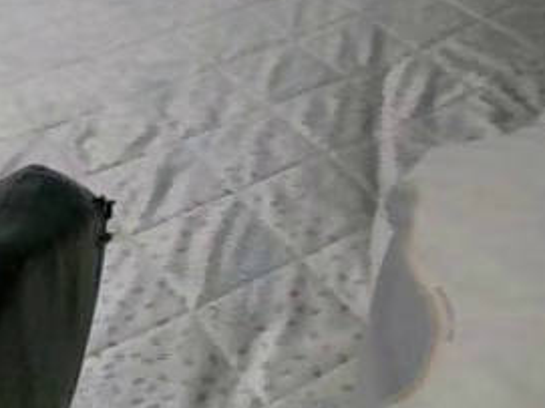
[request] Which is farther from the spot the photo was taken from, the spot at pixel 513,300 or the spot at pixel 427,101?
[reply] the spot at pixel 427,101
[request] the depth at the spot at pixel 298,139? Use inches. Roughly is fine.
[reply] 29 inches
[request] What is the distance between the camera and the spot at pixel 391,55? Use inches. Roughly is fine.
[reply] 33 inches
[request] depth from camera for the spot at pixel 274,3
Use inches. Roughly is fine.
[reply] 36 inches
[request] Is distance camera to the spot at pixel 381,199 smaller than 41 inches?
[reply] yes
